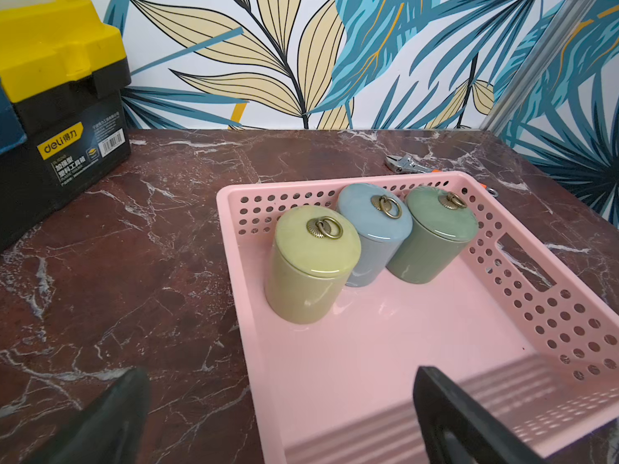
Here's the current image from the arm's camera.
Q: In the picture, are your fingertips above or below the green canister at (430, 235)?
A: Below.
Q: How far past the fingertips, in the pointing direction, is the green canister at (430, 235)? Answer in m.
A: Roughly 0.192 metres.
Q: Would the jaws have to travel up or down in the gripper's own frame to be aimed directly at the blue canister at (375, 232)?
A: Down.
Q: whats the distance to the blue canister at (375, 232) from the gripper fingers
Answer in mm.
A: Roughly 198 millimetres.
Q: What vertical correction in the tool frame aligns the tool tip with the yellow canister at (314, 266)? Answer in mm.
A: 45 millimetres down.
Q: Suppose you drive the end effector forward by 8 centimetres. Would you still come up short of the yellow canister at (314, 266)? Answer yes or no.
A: Yes.
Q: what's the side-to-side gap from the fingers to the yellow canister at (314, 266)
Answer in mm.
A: 28 millimetres right.
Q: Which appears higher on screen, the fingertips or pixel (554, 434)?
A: The fingertips.
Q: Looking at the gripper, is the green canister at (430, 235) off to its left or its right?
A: Right.
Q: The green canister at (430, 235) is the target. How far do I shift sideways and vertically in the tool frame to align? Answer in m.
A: 0.157 metres right, 0.057 metres down.
